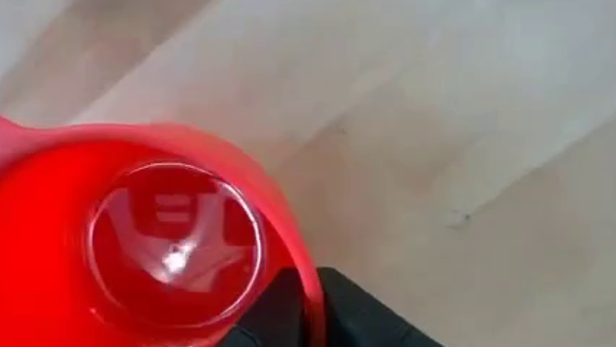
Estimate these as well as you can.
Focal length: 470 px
### What's the camera depth reading for the red measuring cup at (116, 271) (centimeters)?
roughly 12.5 cm

### How far is pixel (551, 291) from me, looking through this camera (centimeters)?
roughly 14.1 cm

### Which sits closer to the camera, pixel (29, 324) or pixel (310, 194), in this frame?
pixel (29, 324)

### From where this photo was taken, how far away is pixel (580, 93) (centimeters)?
roughly 13.0 cm

